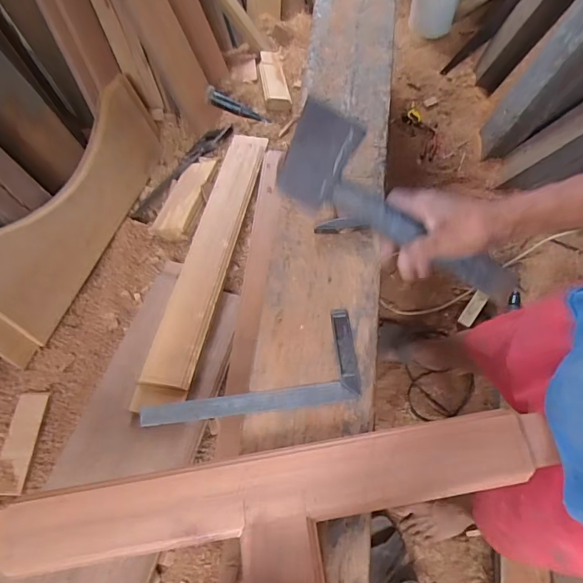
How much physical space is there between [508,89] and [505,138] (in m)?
0.202

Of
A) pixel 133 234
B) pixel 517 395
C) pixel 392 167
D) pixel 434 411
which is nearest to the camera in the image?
pixel 517 395

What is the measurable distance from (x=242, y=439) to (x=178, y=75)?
0.897 meters

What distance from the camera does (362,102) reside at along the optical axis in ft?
2.880

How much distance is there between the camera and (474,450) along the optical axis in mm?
534

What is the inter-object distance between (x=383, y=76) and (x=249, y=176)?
0.366 meters

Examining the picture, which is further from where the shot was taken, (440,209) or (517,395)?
(517,395)

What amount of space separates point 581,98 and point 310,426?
1337 millimetres

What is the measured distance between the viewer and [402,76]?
177.1cm

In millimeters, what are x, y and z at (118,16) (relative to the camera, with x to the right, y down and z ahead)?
(-377, -603, 1013)

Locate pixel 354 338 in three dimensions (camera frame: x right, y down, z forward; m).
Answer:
(0.092, 0.069, 0.648)

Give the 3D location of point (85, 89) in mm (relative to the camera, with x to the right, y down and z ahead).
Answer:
(-469, -460, 1053)

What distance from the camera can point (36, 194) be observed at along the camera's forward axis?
2.924ft

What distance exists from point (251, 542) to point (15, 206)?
702 mm

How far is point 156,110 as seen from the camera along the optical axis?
1201 millimetres

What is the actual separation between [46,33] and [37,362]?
0.666 meters

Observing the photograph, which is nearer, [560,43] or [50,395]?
[50,395]

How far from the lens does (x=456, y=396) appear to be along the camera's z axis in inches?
49.16

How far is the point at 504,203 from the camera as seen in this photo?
0.477 metres

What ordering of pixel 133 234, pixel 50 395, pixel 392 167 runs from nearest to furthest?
1. pixel 50 395
2. pixel 133 234
3. pixel 392 167

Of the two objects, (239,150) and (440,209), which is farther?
(239,150)

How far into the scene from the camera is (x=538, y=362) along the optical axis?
61.9cm

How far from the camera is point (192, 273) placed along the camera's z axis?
0.874 m
